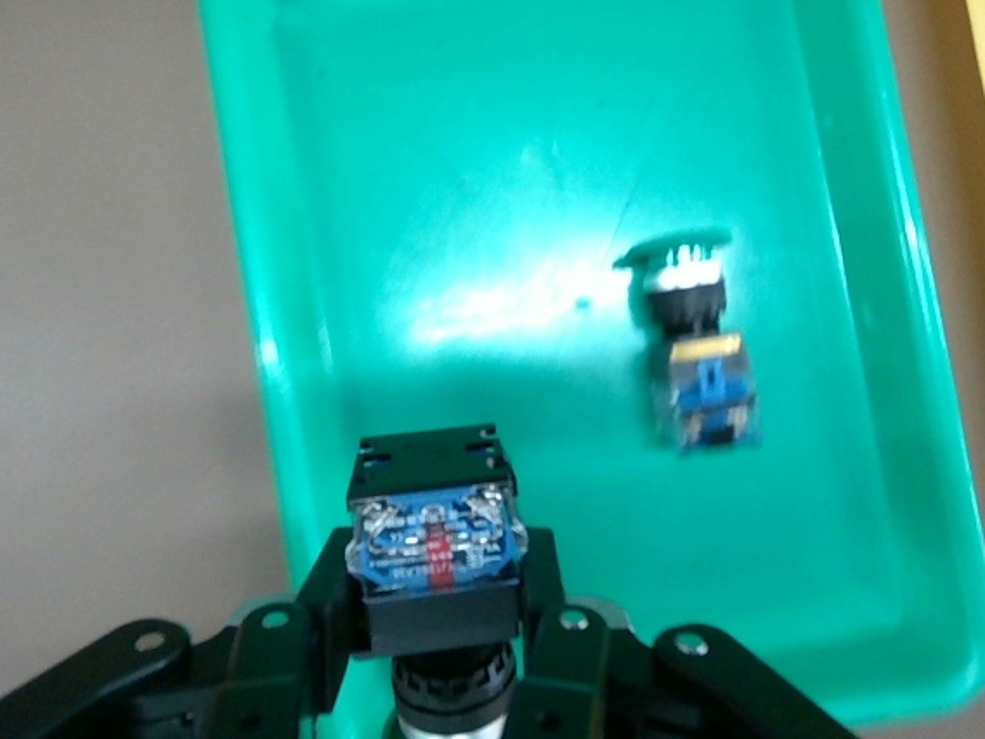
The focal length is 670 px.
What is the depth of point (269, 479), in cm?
27.5
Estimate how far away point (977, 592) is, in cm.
24.4
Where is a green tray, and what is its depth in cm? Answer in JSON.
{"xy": [476, 101], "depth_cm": 27.8}
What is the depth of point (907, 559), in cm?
26.1
